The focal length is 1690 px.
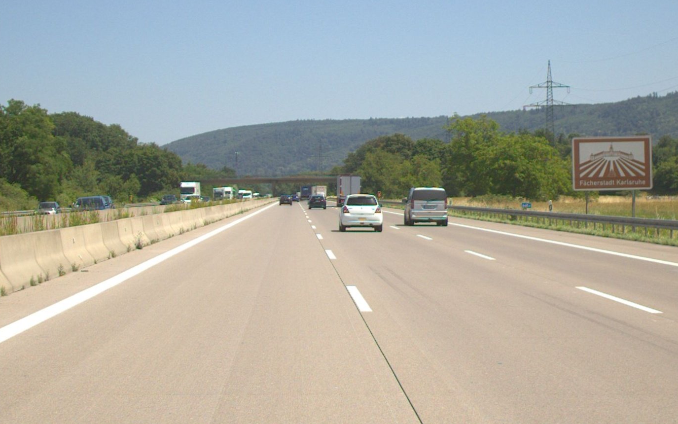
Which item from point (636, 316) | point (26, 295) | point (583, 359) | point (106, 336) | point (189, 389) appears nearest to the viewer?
point (189, 389)

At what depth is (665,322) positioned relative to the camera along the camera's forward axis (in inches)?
800

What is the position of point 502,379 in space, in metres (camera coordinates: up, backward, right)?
(-1.38, -14.05, 1.36)

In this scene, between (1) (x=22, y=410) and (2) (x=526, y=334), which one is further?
(2) (x=526, y=334)

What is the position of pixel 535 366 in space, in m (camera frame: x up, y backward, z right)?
(-1.38, -15.15, 1.76)

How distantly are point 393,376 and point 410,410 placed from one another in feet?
7.32

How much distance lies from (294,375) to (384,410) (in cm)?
239

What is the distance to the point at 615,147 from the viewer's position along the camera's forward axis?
76.9 metres

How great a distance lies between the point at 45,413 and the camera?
38.5 ft

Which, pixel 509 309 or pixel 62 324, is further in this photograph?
pixel 509 309

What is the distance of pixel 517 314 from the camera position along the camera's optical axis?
21.6m

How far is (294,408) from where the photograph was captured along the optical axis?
39.7ft

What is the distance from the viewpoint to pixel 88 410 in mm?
11889

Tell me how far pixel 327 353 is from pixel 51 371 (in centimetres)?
290

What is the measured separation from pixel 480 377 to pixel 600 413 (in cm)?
241

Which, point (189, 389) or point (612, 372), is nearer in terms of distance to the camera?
point (189, 389)

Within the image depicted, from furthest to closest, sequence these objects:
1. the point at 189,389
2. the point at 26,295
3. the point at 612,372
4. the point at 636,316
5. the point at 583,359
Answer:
the point at 26,295 > the point at 636,316 > the point at 583,359 > the point at 612,372 > the point at 189,389

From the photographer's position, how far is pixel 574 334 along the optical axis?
60.8ft

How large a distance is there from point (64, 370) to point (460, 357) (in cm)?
380

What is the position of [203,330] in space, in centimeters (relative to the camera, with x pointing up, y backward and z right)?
(-131, -1881, -150)

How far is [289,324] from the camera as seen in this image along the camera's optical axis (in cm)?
1982

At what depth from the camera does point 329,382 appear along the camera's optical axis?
13.8m

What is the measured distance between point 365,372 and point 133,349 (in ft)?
10.1
